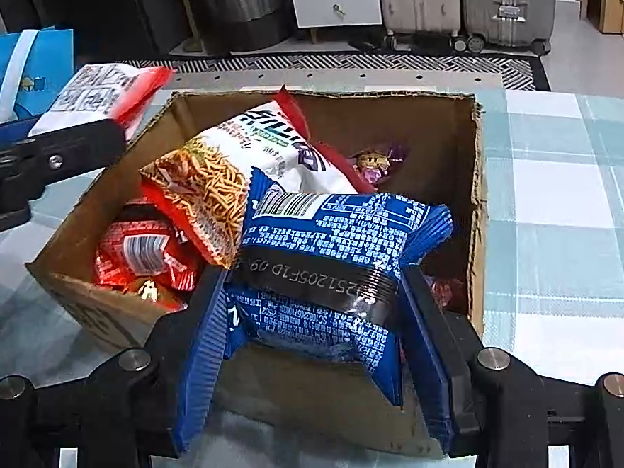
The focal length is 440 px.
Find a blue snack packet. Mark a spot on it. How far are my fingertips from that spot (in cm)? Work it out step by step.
Where the fingertips would meet: at (316, 291), depth: about 12.9 cm
Blue snack packet: at (313, 280), depth: about 11.1 cm
Forward = object depth - fingertip depth = 11.1 - 12.9 = -1.8 cm
Right of the fingertips: about -0.1 cm
Down from the fingertips: about -0.8 cm
Total distance = sqrt(forward^2 + right^2 + down^2) = sqrt((-1.8)^2 + (-0.1)^2 + (-0.8)^2) = 2.0 cm
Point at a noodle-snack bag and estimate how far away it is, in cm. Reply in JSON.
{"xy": [199, 183], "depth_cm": 19.5}
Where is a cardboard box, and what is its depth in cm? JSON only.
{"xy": [270, 385], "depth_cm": 15.9}
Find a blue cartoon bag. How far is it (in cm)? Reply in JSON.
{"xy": [14, 75], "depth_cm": 49.5}
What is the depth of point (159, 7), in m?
2.033
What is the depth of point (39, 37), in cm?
49.8
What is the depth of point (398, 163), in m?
0.271
